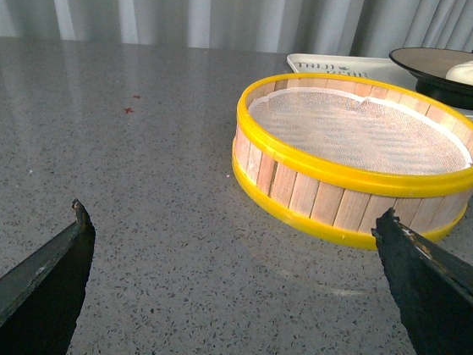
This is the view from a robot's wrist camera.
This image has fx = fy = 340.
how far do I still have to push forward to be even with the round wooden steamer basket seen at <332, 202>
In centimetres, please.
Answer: Along the tool axis, the round wooden steamer basket seen at <332, 202> sits beyond the tool tip by 12.1 cm.
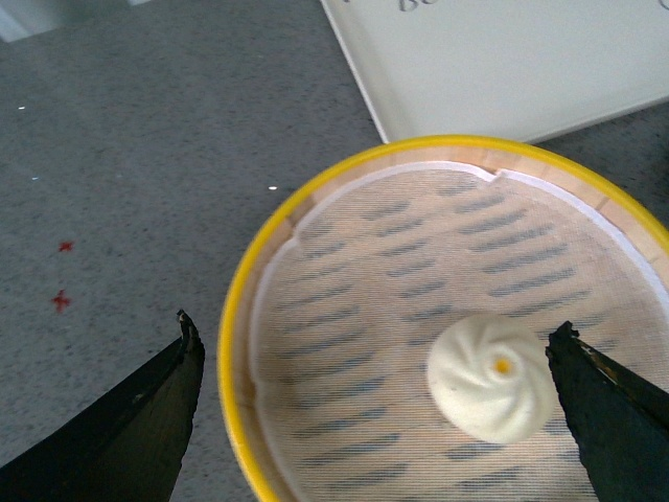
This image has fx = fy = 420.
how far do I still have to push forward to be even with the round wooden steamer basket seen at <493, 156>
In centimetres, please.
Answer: Along the tool axis, the round wooden steamer basket seen at <493, 156> sits beyond the tool tip by 14.7 cm.
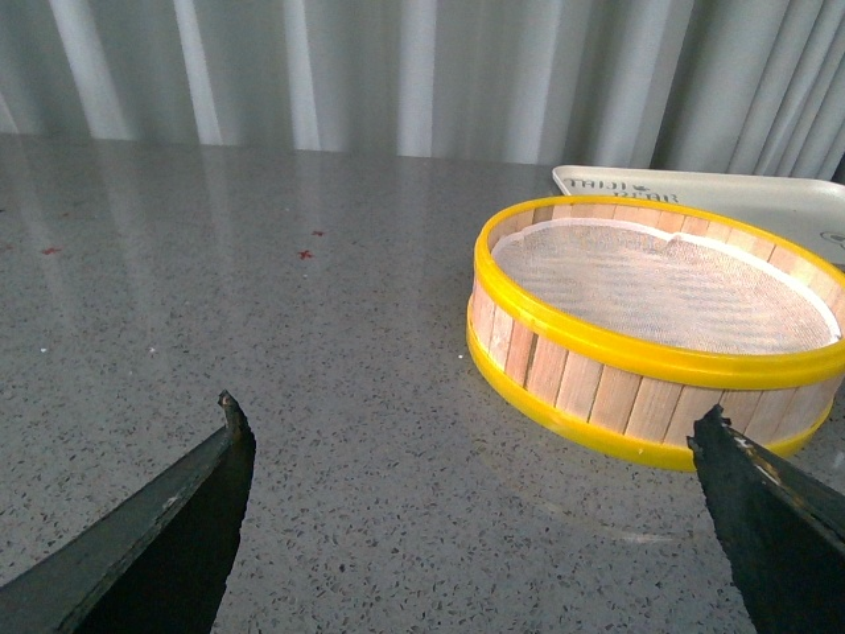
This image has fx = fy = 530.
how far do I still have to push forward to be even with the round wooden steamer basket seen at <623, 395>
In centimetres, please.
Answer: Along the tool axis, the round wooden steamer basket seen at <623, 395> sits beyond the tool tip by 12.1 cm.
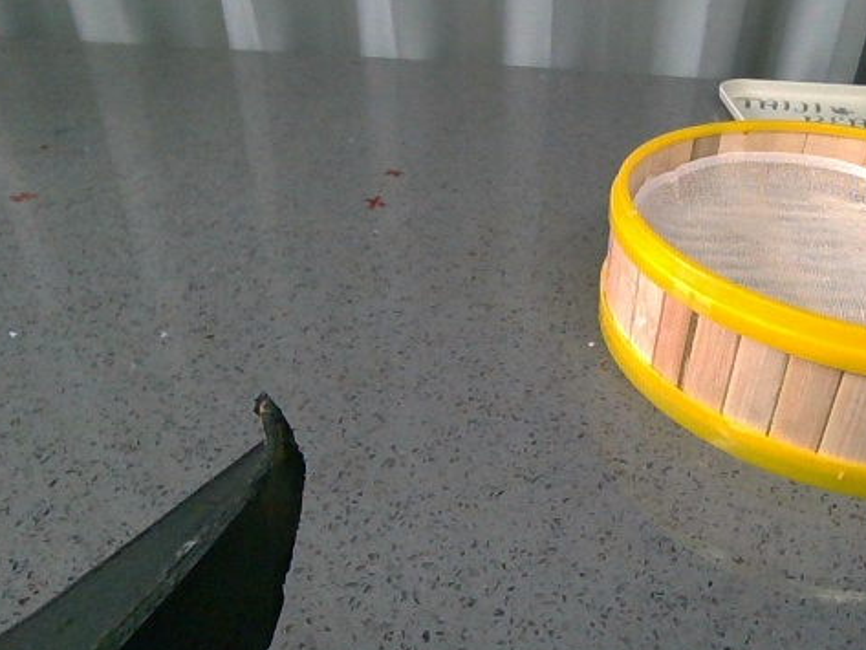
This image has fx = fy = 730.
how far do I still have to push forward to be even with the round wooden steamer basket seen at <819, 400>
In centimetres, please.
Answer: Along the tool axis, the round wooden steamer basket seen at <819, 400> sits beyond the tool tip by 12.0 cm.
